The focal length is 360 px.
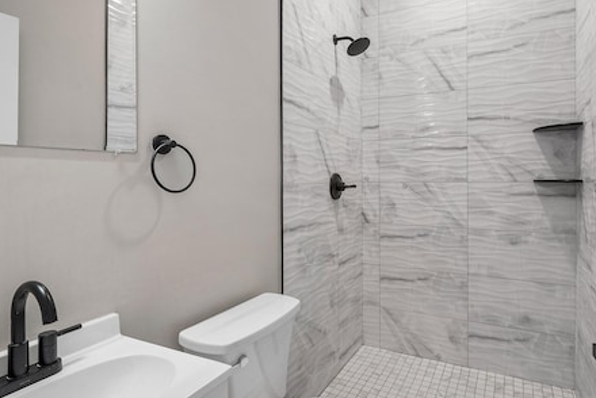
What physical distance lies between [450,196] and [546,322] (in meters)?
0.88

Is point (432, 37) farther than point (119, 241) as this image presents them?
Yes

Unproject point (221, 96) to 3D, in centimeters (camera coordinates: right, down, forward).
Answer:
(-27, -38, 134)

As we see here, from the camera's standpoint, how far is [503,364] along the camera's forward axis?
2.03 metres

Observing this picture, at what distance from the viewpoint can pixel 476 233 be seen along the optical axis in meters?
2.06

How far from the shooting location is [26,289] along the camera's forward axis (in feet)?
2.71

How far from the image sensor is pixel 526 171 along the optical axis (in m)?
1.88

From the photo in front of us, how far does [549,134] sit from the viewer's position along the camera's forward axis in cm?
180

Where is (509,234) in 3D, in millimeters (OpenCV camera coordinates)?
(1250, 210, 1949)

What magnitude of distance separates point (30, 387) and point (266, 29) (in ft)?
4.53

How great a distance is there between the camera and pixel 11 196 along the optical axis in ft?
2.87

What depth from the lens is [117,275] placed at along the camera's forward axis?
106cm

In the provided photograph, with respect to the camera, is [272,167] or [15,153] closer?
[15,153]

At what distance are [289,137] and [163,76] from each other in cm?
66

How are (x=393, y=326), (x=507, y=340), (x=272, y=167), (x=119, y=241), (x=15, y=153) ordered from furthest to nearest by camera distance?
(x=393, y=326), (x=507, y=340), (x=272, y=167), (x=119, y=241), (x=15, y=153)

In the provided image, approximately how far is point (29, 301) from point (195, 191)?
51 centimetres

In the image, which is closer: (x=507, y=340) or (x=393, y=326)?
(x=507, y=340)

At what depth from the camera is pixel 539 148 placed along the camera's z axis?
1828 mm

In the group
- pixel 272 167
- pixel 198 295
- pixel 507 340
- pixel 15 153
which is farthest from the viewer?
pixel 507 340

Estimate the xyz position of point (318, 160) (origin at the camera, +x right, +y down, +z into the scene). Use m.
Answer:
(0.13, -0.21, 1.93)

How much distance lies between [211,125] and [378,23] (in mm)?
1627

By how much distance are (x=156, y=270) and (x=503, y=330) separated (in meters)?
1.94

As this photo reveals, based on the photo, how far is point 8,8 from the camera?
854 millimetres
